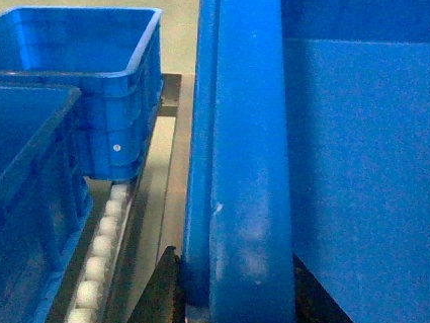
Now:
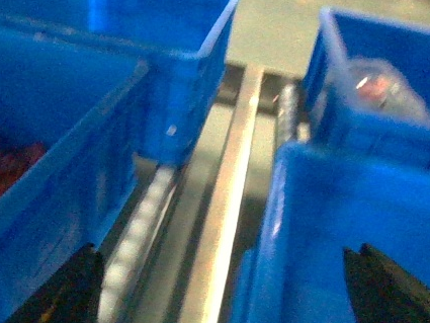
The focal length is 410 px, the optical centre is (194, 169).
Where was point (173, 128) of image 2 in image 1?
[118, 145]
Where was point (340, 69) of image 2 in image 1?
hidden
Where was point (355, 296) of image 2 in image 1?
on the gripper
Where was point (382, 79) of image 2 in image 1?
hidden
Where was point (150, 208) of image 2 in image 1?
[110, 224]
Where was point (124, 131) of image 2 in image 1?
[69, 156]
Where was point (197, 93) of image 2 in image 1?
[134, 108]
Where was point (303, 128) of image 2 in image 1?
hidden
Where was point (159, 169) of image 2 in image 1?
[113, 187]
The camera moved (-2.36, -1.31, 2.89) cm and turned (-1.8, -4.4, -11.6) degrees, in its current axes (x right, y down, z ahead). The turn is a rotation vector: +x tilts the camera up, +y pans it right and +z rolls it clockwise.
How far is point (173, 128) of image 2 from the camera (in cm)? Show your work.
Same point in image 1: (118, 145)
Lens distortion: small
With the camera's turn undone = (118, 145) rotated by (1.8, 4.4, 11.6) degrees = (157, 121)
Parallax in x = 157 - 173 = -16 px
Pixels from centre = 157 - 194 = -37 px
Depth = (focal length · move right - pixels from centre · move ahead) / parallax = (410 · (-2.36) - (-37) · 2.89) / (-16) = (-967.6 - (-106.93)) / (-16) = -860.67 / (-16) = 53.8 cm
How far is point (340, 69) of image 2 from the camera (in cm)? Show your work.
Same point in image 1: hidden, so can't triangulate
Estimated depth ≈ 52.0 cm
